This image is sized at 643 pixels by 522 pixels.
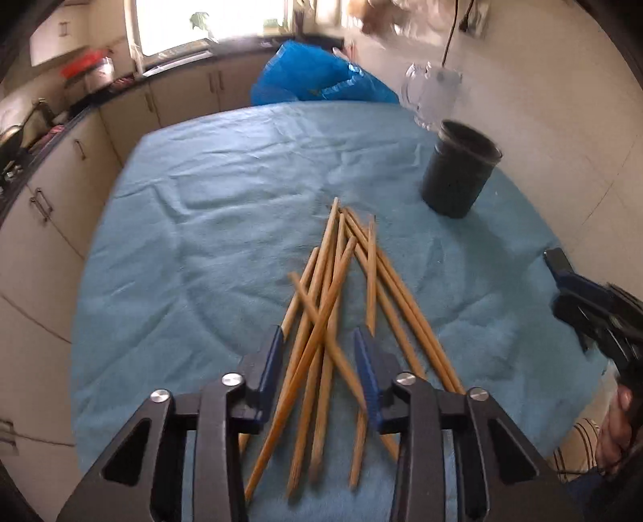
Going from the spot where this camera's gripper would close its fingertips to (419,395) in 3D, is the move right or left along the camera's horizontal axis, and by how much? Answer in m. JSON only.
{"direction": "right", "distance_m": 0.033}

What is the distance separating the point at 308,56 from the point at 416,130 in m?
0.455

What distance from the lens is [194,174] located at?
289 mm

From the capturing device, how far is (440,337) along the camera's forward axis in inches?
7.24

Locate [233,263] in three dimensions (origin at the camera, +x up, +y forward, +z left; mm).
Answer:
(5, 213, 77)

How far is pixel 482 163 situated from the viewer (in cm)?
19.6

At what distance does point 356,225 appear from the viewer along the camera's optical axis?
24.0 cm

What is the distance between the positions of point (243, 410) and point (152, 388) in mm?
137

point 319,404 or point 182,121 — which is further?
point 182,121

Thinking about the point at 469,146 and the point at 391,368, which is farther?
the point at 469,146

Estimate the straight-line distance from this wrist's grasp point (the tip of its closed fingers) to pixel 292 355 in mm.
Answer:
49

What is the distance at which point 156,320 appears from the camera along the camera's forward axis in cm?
17.5

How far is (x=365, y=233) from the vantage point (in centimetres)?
23.6

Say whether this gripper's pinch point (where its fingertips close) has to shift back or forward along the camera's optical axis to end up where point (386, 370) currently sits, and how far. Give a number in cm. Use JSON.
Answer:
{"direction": "back", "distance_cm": 4.6}

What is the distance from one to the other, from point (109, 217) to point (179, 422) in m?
0.322

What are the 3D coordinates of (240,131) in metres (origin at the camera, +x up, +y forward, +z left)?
(0.234, 0.360, 0.135)

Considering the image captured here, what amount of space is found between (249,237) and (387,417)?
7.98 inches

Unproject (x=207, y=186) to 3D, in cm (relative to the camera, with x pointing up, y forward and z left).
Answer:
(10.3, 27.4, 13.8)

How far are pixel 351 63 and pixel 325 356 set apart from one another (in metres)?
0.824

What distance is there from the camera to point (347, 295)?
0.666 feet

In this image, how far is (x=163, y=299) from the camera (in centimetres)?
18.7

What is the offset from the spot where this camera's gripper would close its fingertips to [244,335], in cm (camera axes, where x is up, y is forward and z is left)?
(-1.6, 4.7, 5.6)

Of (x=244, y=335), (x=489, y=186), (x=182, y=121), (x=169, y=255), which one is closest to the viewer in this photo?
(x=244, y=335)

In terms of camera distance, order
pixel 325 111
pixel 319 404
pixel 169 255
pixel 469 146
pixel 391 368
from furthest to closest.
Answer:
pixel 325 111 > pixel 469 146 > pixel 169 255 > pixel 319 404 > pixel 391 368

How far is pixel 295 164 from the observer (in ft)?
0.999

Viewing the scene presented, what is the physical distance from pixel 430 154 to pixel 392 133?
3.24 inches

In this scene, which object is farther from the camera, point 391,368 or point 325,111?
point 325,111
